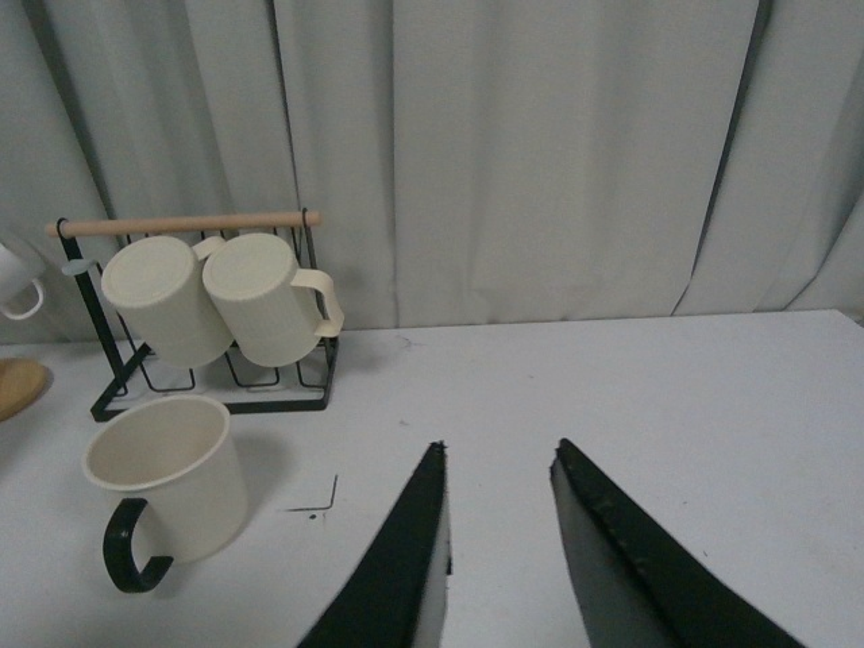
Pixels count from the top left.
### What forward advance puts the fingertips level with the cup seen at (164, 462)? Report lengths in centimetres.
23.2 cm

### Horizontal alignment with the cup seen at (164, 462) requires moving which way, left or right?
Left

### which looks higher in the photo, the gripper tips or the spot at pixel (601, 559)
The gripper tips

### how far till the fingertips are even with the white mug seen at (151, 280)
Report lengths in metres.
0.314 m

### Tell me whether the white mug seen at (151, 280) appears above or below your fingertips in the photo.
Above

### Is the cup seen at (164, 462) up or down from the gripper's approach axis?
Down

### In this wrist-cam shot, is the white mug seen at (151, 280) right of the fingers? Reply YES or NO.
NO

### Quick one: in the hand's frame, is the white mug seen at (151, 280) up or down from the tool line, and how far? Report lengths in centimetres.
Down 11.0 cm

